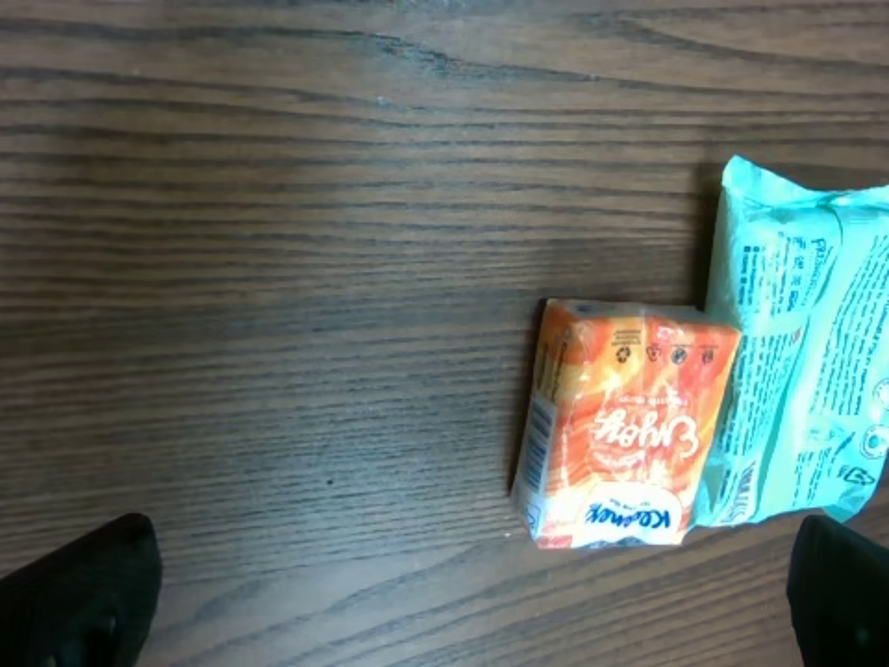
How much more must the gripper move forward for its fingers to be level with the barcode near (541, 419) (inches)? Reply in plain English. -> The approach depth from the fingertips to the barcode near (541, 419) is about 3.1 inches.
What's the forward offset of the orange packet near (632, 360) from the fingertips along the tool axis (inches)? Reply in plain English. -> The axial distance from the jaws to the orange packet is 3.0 inches.
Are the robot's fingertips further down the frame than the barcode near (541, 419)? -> Yes.
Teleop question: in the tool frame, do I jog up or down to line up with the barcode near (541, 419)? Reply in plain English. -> In the end effector's frame, the vertical direction toward the barcode near (541, 419) is down.
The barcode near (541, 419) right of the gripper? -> Yes.
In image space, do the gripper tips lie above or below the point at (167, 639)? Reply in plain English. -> The gripper tips appear above the point at (167, 639) in the picture.
